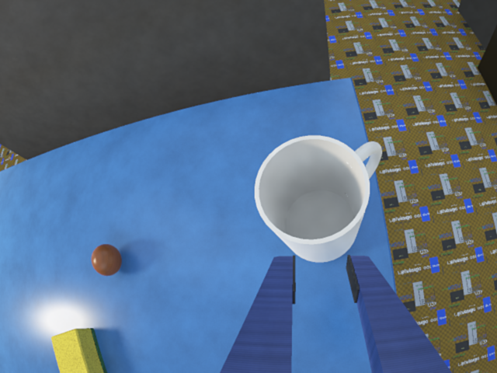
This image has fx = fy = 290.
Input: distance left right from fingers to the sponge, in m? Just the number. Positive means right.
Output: -0.263
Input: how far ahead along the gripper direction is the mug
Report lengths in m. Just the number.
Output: 0.203
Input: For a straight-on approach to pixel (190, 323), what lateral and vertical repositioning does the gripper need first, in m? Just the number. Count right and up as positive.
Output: [-0.117, -0.184]
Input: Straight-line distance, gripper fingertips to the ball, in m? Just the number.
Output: 0.298
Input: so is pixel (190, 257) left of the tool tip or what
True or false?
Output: True
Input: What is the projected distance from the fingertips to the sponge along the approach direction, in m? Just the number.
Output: 0.074
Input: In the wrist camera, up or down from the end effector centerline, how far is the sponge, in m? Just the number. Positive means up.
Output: -0.220
